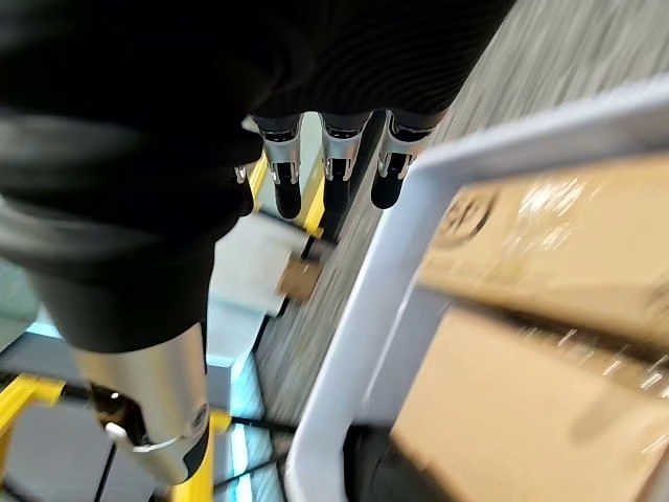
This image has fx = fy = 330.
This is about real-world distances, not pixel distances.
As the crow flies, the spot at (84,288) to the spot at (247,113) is 3.9 cm.
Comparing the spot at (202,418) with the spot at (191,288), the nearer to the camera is the spot at (191,288).
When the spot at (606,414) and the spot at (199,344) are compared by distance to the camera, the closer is the spot at (199,344).
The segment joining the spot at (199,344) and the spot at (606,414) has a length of 22.2 cm.
